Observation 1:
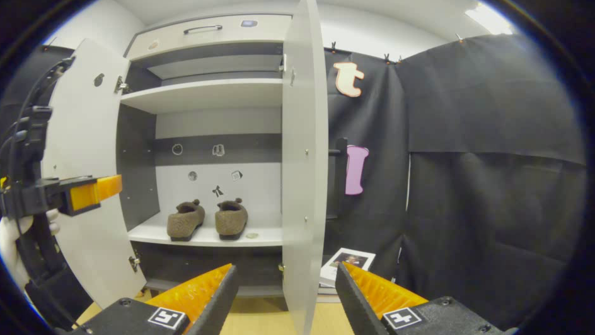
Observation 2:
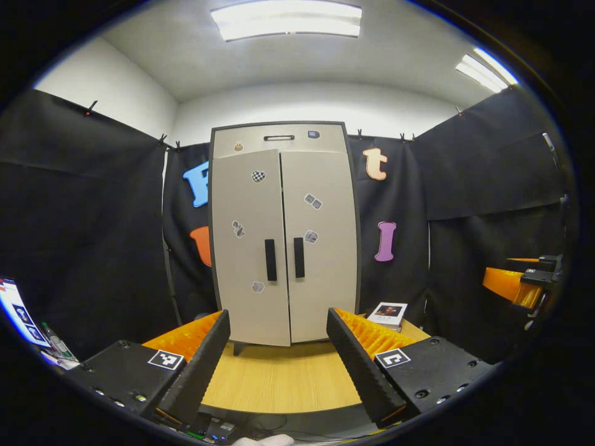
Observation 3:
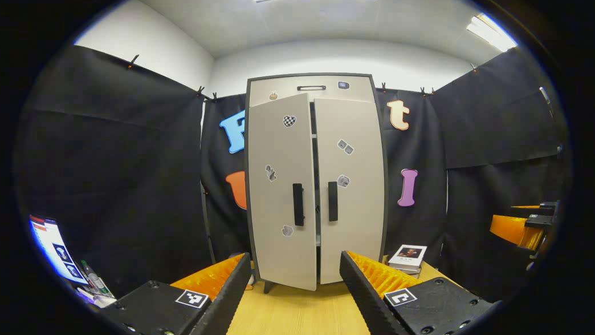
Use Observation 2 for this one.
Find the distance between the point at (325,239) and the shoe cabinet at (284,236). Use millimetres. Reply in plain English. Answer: I'd say 131 millimetres.
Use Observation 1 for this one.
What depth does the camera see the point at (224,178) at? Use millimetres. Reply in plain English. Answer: Approximately 724 millimetres.
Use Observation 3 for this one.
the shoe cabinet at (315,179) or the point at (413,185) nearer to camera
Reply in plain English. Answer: The shoe cabinet at (315,179), it seems.
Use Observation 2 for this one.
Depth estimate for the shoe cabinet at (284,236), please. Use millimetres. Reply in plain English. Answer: It's roughly 576 millimetres from the lens.
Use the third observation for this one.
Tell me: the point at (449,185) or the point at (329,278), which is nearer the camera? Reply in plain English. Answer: The closer one is the point at (329,278).
